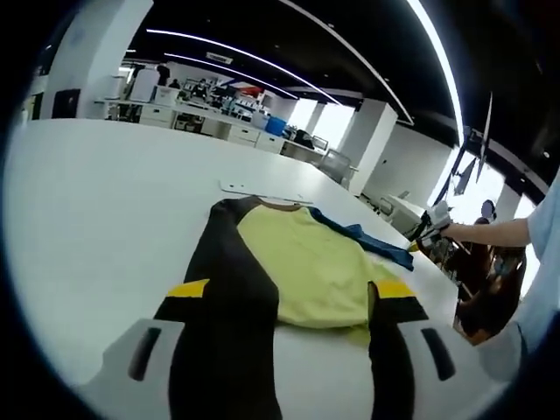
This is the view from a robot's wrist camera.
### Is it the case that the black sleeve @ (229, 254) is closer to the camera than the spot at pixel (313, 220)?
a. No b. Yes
b.

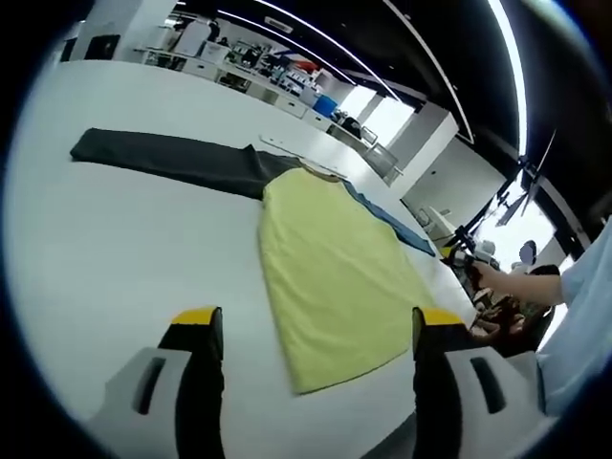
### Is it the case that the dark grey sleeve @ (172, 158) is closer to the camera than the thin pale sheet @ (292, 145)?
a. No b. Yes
b.

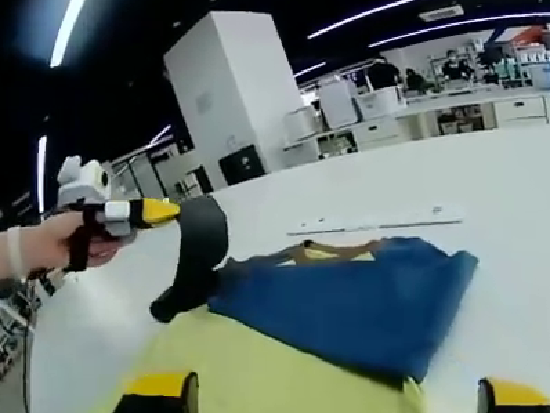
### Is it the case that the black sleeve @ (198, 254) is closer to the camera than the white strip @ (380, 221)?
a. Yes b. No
a.

